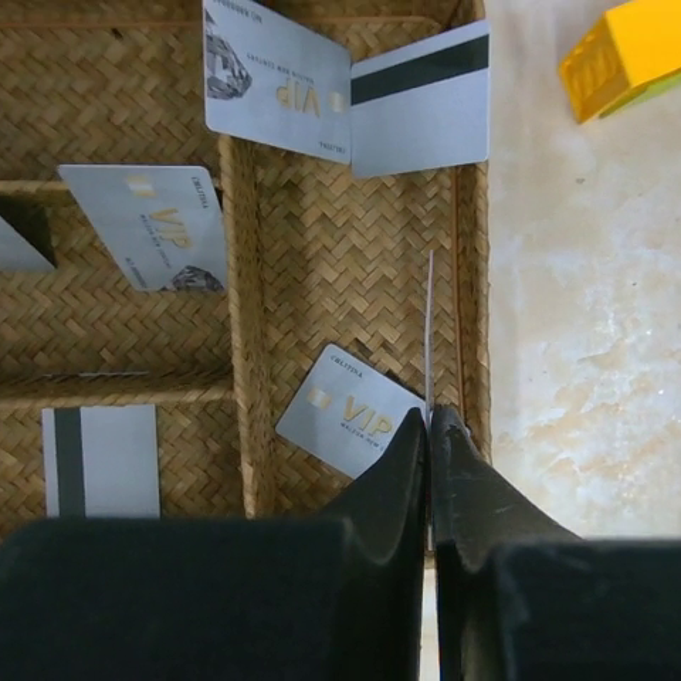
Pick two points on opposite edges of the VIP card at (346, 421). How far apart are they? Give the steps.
Physical size ~ 5.5 cm
Edges: (322, 461), (378, 371)
Size in pixels = sqrt((378 - 322)**2 + (461 - 371)**2) = 106 px
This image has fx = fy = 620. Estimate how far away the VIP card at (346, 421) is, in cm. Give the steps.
Distance = focal length * physical size / size in pixels = 620 * 5.5 / 106 = 32.2 cm
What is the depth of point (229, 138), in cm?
23.7
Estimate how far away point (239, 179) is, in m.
0.249
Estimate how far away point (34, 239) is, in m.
0.285
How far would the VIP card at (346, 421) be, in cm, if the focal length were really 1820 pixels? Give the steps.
Distance = focal length * physical size / size in pixels = 1820 * 5.5 / 106 = 94.4 cm
